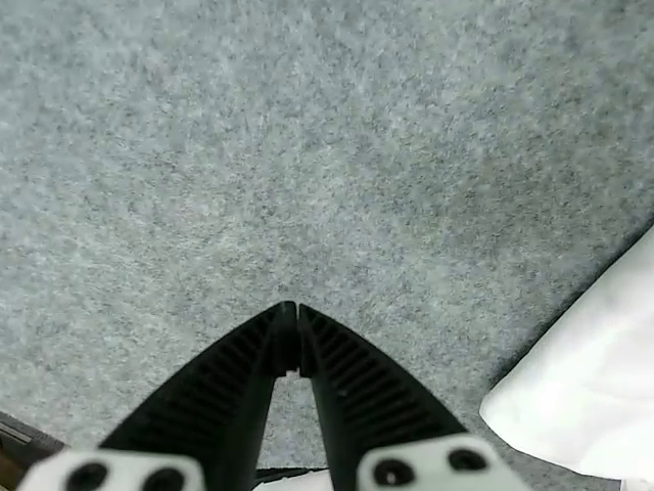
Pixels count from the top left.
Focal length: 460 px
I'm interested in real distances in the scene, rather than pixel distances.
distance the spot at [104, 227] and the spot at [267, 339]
11.9 centimetres

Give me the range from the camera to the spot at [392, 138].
18.0 centimetres

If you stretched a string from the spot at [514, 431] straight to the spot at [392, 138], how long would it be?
17.7 centimetres

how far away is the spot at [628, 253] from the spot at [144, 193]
20.8 centimetres

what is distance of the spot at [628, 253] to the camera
20.2 centimetres

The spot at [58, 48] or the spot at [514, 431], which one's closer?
The spot at [58, 48]

